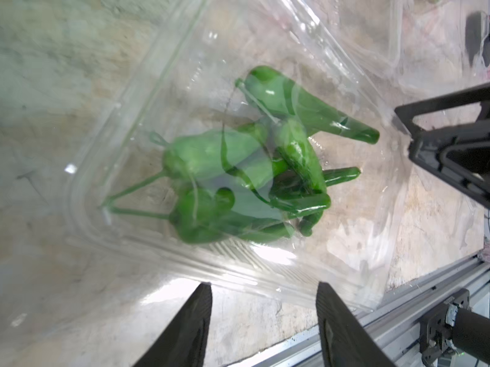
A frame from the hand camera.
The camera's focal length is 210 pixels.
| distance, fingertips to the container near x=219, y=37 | 157 millimeters |
